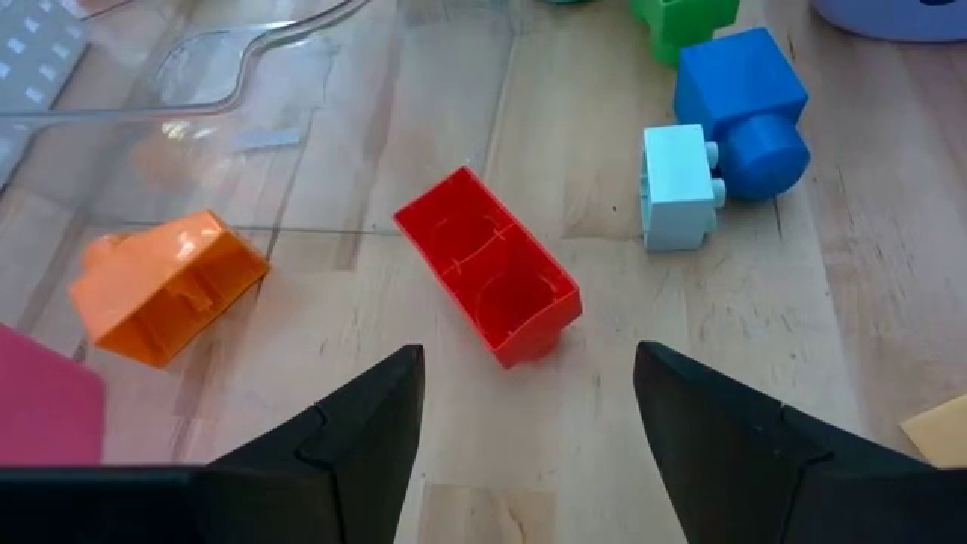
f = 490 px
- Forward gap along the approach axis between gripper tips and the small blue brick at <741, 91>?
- Close to 8.4 cm.
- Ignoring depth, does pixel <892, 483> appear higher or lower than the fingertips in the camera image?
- In the camera image, pixel <892, 483> appears lower than the fingertips.
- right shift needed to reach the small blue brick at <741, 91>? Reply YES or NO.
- YES
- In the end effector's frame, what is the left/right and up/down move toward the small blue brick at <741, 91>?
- It's 7.7 cm to the right and 5.8 cm up in the gripper's frame.
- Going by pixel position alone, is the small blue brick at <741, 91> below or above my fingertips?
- In the image, the small blue brick at <741, 91> is above the fingertips.
